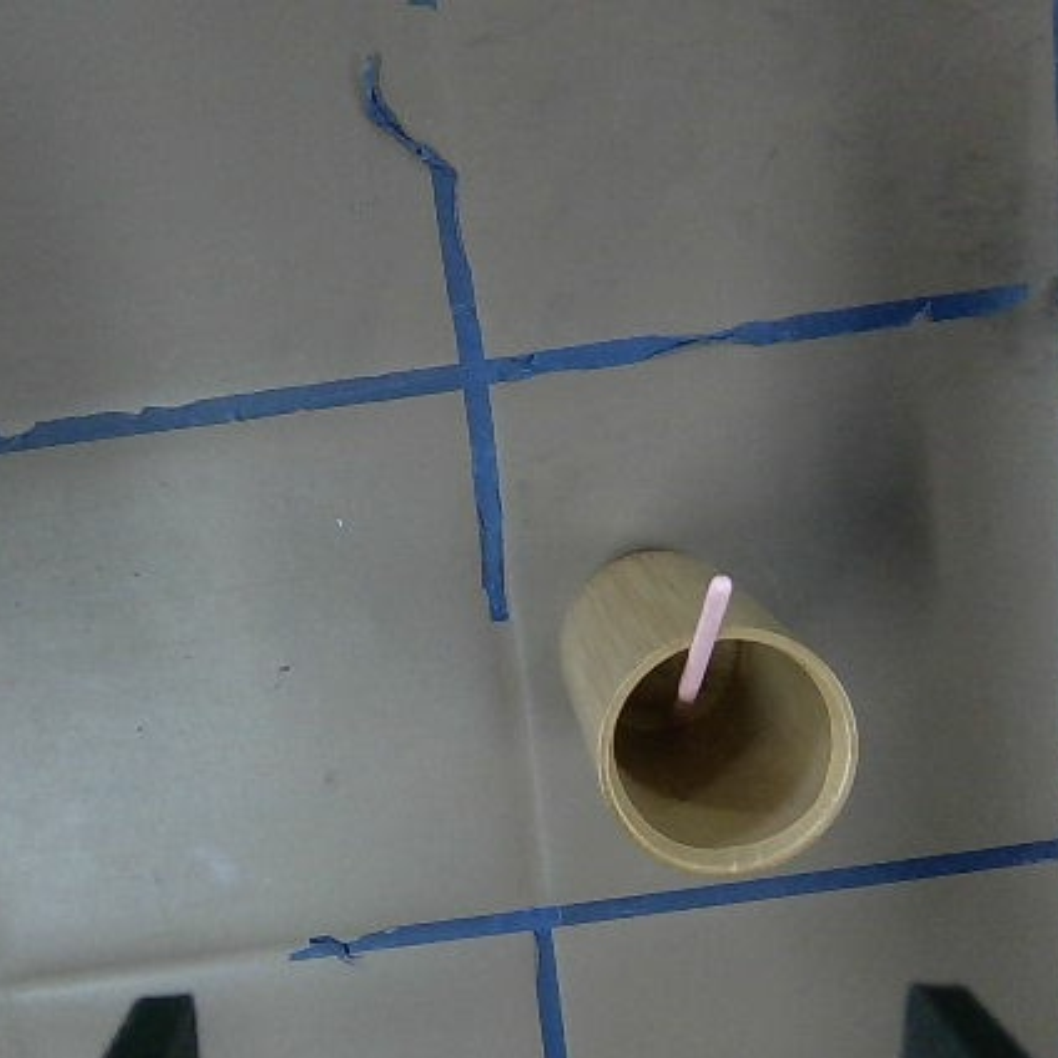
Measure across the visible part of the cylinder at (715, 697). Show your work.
Physical size ≈ 7.7 cm
Opposite edges: (609, 803), (784, 629)
Size in pixels = sqrt((784 - 609)^2 + (803 - 629)^2) = 247 px
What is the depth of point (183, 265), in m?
0.44
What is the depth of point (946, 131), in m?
0.43
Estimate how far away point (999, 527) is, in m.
0.47
